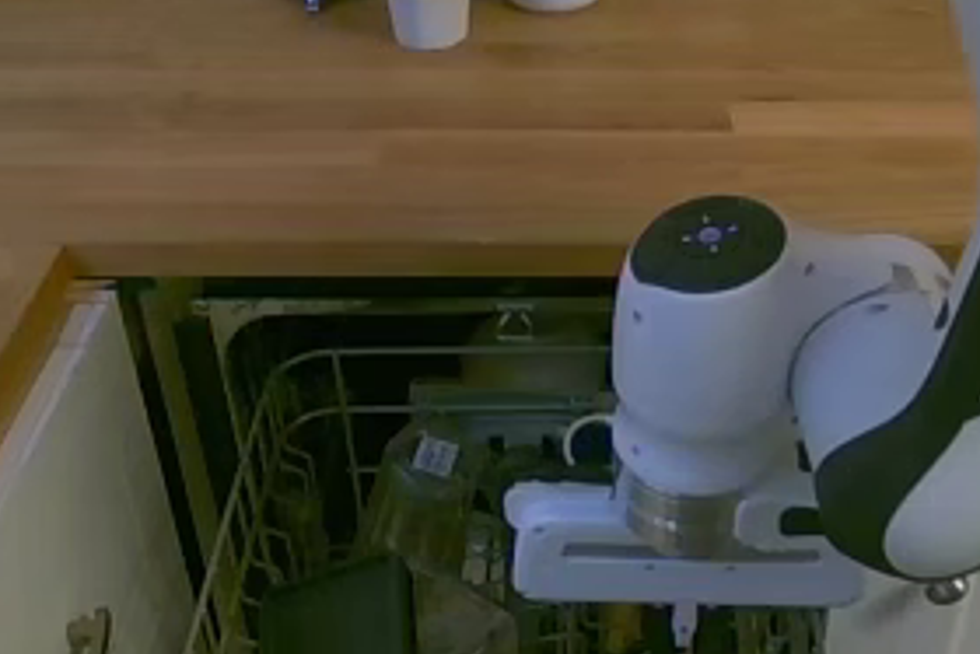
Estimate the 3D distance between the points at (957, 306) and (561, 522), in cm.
27.2
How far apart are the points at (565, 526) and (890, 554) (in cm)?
20.3
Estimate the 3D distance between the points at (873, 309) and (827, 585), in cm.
19.4
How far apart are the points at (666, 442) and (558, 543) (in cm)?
12.2
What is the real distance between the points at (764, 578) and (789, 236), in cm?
22.4
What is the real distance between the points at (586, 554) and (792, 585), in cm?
11.7
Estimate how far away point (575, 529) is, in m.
0.747
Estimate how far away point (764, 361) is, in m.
0.637
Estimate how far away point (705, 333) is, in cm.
61.7
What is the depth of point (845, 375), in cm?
62.4
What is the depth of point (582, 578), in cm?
77.6
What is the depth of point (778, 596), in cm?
77.8
